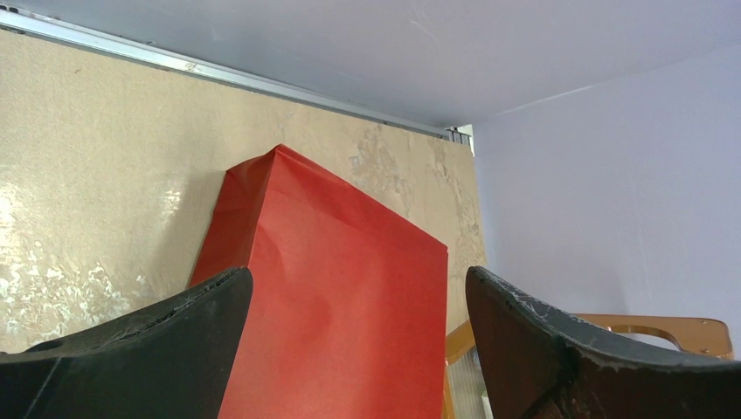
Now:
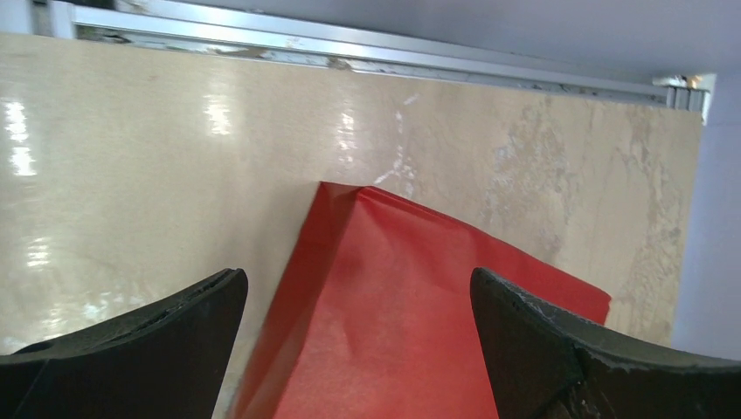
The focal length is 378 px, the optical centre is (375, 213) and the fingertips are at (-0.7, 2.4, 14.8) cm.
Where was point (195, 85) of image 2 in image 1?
[114, 81]
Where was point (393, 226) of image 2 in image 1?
[304, 176]
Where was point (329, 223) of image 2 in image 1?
[243, 191]
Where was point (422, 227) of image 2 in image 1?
[325, 179]
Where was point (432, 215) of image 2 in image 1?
[331, 174]
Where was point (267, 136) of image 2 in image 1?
[180, 130]
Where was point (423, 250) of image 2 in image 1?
[328, 197]
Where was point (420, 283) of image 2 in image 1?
[328, 221]
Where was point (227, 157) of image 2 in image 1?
[146, 143]
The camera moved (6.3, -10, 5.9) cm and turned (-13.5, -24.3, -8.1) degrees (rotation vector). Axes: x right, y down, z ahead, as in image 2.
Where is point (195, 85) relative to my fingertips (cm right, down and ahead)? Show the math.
Match in image 1: (114, 81)
Lens distortion: small
Without the rotation = (114, 81) rotated by (13.5, 24.3, 8.1) degrees = (315, -21)
Parallax in x = 315 − 195 = 120 px
Pixels from centre = 315 − 375 = -60 px
Depth = (focal length × move right − pixels from centre × move ahead) ÷ parallax = (378 × 6.3 − (-60) × 5.9) ÷ 120 = (2381.4 − (-354)) ÷ 120 = 2735.4 ÷ 120 = 22.8 cm
Right of the camera ≈ -11.0 cm
Down from the camera ≈ -7.8 cm
From the fingertips = (right, down, depth) − fingertips = (-11.0, -7.8, 22.8) − (-0.7, 2.4, 14.8) = (-10.3, -10.2, 8.0) cm
Between the fingers? no
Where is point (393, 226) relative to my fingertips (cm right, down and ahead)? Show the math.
Match in image 1: (304, 176)
Lens distortion: small
Without the rotation = (304, 176) rotated by (13.5, 24.3, 8.1) degrees = (481, 81)
Parallax in y = 81 − 226 = -145 px
Pixels from centre = 81 − 213 = -132 px
Depth = (focal length × move down − pixels from centre × move ahead) ÷ parallax = (378 × (-10) − (-132) × 5.9) ÷ (-145) = (-3780 − (-778.8)) ÷ (-145) = -3001.2 ÷ (-145) = 20.7 cm
Right of the camera = (x − centre x) × depth ÷ focal length = (393 − 375) × 20.7 ÷ 378 = 1.0 cm
Down from the camera = (y − centre y) × depth ÷ focal length = (226 − 213) × 20.7 ÷ 378 = 0.7 cm
From the fingertips = (right, down, depth) − fingertips = (1.0, 0.7, 20.7) − (-0.7, 2.4, 14.8) = (1.7, -1.7, 5.9) cm
Between the fingers? no
